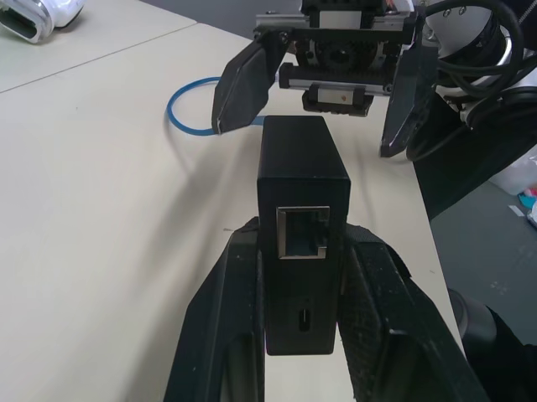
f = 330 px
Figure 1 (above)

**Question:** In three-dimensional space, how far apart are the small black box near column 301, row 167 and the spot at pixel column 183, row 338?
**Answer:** Best guess: 4.4 centimetres.

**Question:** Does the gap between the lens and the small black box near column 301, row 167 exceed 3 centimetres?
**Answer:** Yes.

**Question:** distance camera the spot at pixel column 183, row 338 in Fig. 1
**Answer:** It's 6.0 centimetres away.

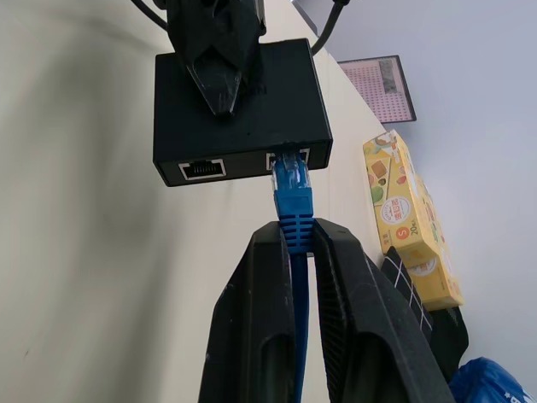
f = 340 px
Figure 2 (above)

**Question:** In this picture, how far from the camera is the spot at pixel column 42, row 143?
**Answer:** About 16.2 centimetres.

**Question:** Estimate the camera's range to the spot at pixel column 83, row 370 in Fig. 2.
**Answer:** Its depth is about 14.2 centimetres.

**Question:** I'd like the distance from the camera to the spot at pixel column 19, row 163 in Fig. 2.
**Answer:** Roughly 15.1 centimetres from the viewpoint.

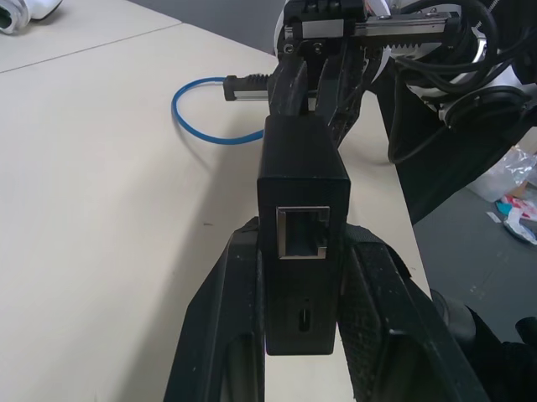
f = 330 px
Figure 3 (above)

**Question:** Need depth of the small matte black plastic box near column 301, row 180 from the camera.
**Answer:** Roughly 7.0 centimetres.

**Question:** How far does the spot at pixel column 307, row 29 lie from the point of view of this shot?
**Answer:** Around 14.9 centimetres.

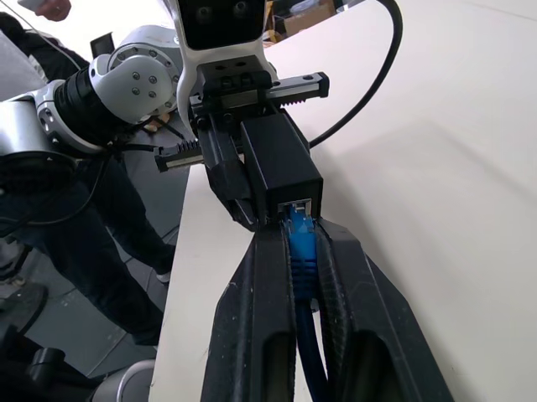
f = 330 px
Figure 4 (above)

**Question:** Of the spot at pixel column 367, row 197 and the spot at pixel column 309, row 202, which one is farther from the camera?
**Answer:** I think the spot at pixel column 367, row 197.

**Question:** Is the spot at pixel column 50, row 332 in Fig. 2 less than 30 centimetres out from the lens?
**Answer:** Yes.

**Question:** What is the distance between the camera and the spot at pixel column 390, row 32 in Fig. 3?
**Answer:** The depth is 14.7 centimetres.

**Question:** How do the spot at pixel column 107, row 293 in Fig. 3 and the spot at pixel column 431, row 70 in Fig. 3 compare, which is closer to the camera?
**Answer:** The spot at pixel column 107, row 293 in Fig. 3.

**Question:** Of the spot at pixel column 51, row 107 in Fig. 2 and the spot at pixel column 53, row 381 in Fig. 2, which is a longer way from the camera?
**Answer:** The spot at pixel column 51, row 107 in Fig. 2 is further away.

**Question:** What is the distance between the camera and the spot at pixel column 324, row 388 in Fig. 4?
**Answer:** Its depth is about 6.8 centimetres.

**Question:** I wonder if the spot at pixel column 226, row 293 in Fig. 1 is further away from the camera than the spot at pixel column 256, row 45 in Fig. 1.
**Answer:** No.

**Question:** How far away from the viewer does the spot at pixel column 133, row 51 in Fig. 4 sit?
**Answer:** Looks like 23.2 centimetres.

